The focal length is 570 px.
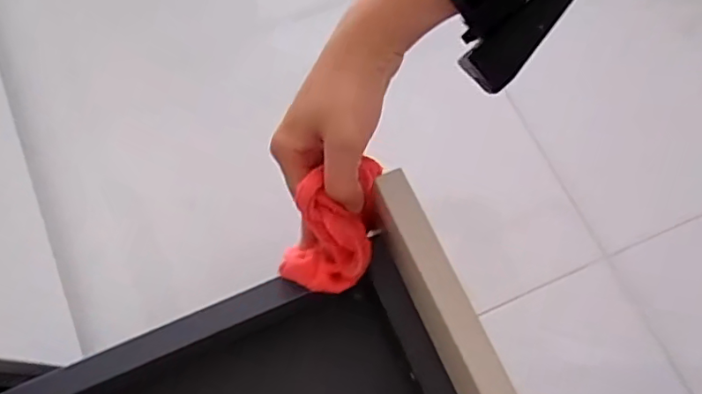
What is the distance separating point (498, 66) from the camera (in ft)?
1.08

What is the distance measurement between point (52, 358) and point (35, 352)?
0.69 inches

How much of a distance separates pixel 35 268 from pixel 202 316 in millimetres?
361

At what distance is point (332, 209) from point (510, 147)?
321mm

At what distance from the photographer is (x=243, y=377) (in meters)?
0.49

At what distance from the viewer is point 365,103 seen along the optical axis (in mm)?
310

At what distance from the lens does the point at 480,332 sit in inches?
11.82

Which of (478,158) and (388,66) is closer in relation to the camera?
(388,66)

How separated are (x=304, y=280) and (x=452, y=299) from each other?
0.300ft

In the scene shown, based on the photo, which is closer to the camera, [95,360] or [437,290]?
[437,290]

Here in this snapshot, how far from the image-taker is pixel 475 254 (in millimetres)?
621

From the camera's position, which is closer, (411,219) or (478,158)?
(411,219)

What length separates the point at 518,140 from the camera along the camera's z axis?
58.8cm

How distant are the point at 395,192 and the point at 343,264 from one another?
0.06 m

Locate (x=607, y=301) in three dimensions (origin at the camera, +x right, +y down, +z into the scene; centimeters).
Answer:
(35.2, 14.4, 78.2)

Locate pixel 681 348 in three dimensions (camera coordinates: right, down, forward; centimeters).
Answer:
(44.8, 20.6, 77.2)

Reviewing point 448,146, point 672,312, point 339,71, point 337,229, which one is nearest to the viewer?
point 339,71

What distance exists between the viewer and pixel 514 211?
1.991ft

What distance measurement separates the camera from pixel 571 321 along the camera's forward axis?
789 mm

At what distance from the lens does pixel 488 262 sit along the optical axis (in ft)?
2.02

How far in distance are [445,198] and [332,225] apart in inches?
12.13

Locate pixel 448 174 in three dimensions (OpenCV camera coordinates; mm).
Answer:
(105, -23, 612)

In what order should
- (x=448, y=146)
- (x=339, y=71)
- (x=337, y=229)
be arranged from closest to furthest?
(x=339, y=71)
(x=337, y=229)
(x=448, y=146)
